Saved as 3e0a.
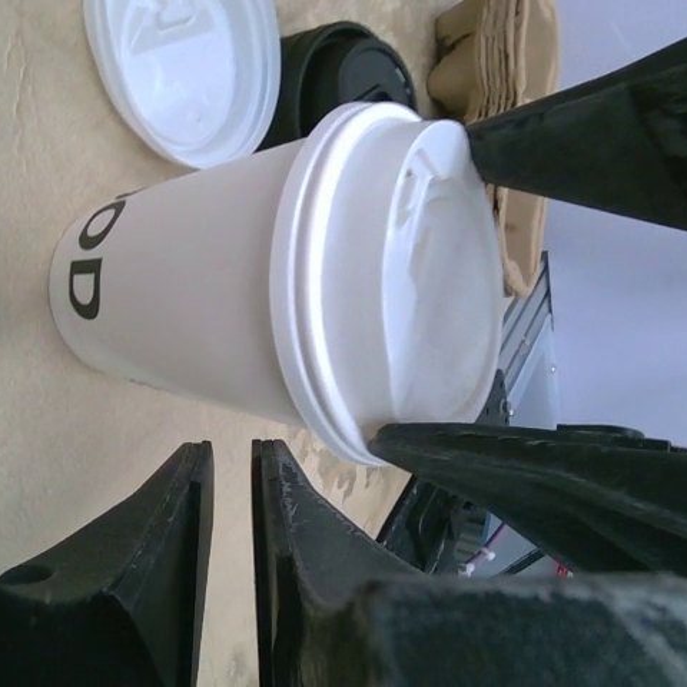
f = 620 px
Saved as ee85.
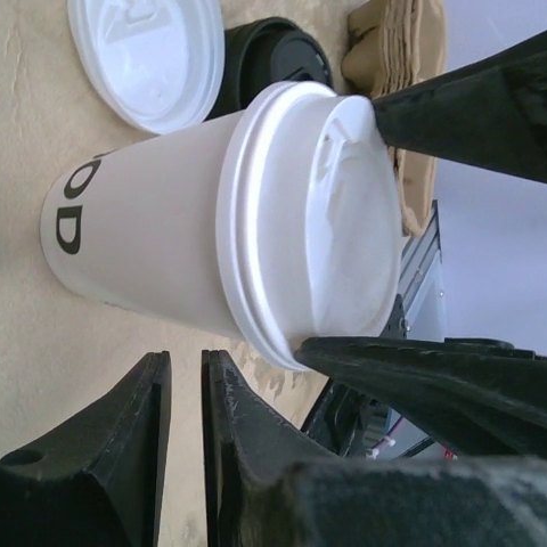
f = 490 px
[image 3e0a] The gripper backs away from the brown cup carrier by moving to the left.
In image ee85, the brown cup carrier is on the right.
